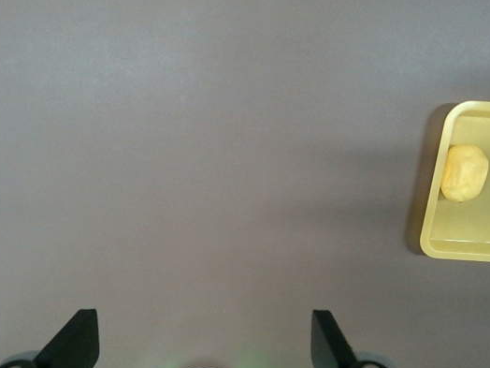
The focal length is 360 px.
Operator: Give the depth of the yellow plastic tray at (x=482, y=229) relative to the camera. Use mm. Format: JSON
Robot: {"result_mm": 632}
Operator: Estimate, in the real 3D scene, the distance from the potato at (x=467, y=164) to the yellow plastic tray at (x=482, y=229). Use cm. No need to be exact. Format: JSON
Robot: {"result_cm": 15}
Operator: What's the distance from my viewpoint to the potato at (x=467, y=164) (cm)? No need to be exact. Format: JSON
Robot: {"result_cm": 56}
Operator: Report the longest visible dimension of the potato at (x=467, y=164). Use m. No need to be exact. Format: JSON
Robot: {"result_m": 0.09}
